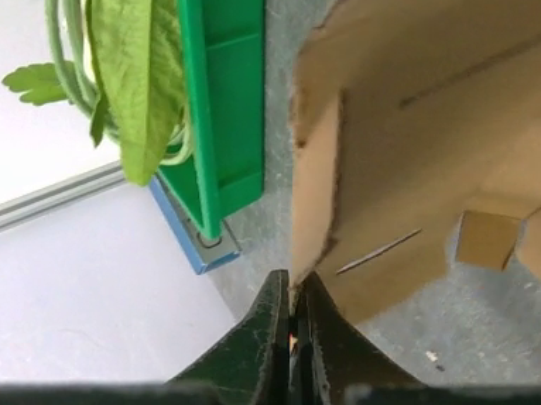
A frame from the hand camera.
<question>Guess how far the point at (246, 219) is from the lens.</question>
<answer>About 55.7 cm.</answer>
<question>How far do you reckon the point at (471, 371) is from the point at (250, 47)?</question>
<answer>About 24.8 cm.</answer>
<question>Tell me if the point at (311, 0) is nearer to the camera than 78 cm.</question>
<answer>Yes.</answer>
